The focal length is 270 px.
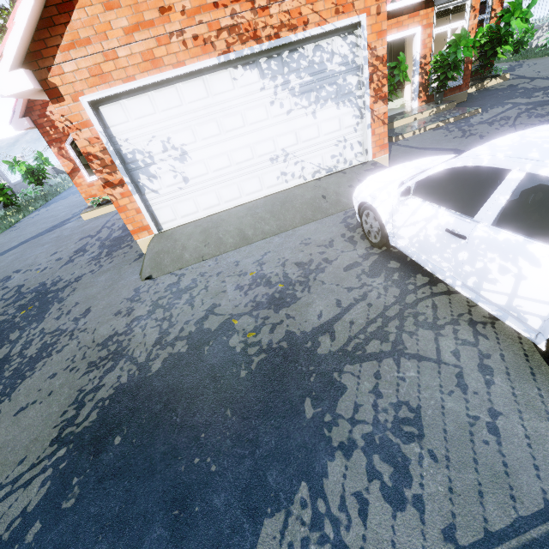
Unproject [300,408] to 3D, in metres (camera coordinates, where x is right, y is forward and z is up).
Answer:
(0.23, 2.41, -1.18)

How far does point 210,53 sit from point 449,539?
21.1 feet

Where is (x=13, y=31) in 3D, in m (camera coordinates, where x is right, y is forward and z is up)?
(-3.57, 3.76, 3.33)

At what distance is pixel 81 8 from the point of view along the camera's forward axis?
13.1 feet

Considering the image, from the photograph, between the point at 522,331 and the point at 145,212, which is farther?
the point at 145,212

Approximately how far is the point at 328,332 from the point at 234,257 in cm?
249

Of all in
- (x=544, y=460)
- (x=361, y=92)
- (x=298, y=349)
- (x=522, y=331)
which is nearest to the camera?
(x=544, y=460)

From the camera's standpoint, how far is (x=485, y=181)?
3264mm

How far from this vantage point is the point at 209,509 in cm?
198

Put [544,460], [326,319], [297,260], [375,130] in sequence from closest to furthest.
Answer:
[544,460] → [326,319] → [297,260] → [375,130]

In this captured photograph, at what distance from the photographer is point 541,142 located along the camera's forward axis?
212 centimetres

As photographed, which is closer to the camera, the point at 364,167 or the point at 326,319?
the point at 326,319

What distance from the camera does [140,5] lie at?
13.6 ft

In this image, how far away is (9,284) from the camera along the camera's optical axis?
6.62 m

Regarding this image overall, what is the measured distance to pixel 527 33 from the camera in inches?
560

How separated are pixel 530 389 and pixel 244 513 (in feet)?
7.56

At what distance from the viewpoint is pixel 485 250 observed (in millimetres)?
2256

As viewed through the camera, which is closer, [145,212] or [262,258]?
[262,258]

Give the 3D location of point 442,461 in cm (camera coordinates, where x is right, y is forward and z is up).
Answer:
(114, 187, -128)

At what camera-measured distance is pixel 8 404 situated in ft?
11.0

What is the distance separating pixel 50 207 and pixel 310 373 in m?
17.1

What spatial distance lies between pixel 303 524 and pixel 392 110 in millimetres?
12557

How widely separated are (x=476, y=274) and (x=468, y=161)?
3.25ft
